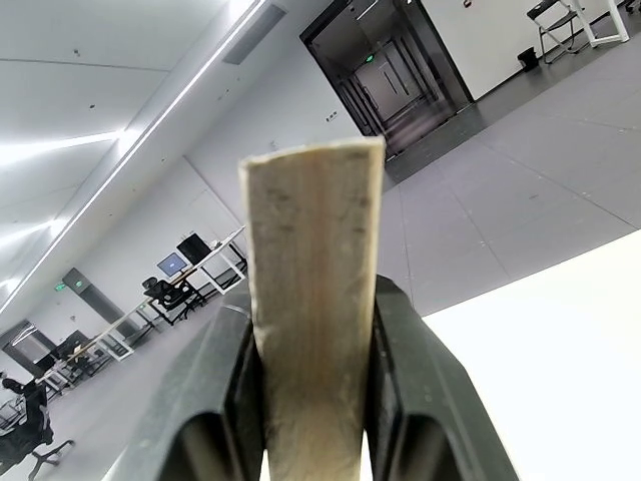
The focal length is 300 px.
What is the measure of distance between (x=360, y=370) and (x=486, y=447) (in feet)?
0.083

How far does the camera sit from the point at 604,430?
221mm

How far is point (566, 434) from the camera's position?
23.5 centimetres

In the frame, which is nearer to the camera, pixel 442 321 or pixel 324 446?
pixel 324 446

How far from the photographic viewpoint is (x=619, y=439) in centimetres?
21.0

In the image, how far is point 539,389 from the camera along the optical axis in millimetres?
273

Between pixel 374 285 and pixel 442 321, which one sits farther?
pixel 442 321

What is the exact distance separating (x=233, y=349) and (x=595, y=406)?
30.9 centimetres

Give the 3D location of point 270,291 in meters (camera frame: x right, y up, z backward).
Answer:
(-0.009, -0.007, -0.060)

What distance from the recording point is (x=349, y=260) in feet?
0.194

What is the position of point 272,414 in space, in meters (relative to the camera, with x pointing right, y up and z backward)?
(-0.010, -0.035, -0.069)

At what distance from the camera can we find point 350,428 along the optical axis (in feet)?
0.229

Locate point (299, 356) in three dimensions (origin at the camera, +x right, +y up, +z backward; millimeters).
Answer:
(-4, -21, -64)

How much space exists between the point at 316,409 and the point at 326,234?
0.130 feet

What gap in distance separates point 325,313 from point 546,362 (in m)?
0.323

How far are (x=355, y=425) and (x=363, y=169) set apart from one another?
0.056 meters

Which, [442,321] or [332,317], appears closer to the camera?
[332,317]

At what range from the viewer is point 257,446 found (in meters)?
0.068

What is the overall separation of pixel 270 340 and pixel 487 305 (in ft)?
1.288

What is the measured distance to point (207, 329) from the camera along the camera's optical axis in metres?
0.067

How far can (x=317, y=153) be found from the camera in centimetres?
5.4
